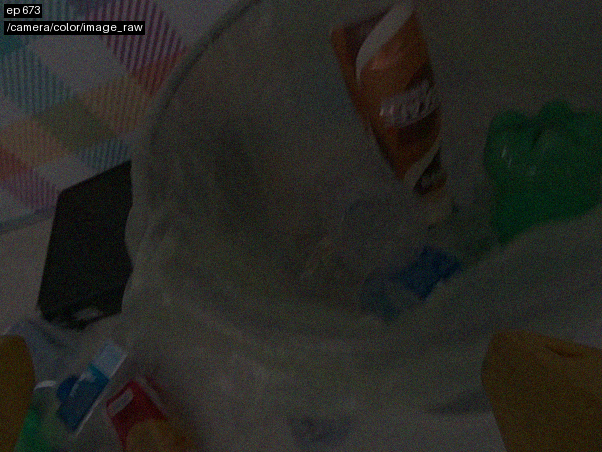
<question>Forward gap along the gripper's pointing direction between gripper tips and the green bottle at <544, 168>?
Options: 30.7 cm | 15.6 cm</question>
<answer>15.6 cm</answer>
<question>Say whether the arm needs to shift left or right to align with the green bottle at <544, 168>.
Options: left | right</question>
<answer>right</answer>
